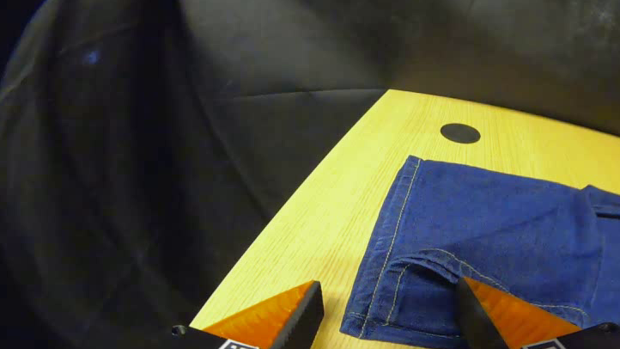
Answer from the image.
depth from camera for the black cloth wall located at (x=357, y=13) Roughly 14.3 inches.
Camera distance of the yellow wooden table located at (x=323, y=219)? The camera is 8.7 inches from the yellow wooden table located at (x=323, y=219).
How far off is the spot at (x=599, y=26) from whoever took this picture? It's roughly 6.3 inches from the lens.
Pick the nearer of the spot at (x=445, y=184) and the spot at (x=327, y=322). I'd say the spot at (x=327, y=322).
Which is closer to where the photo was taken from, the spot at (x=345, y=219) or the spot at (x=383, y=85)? It looks like the spot at (x=345, y=219) is nearer.
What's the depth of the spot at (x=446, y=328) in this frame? It's roughly 4.5 inches from the lens.
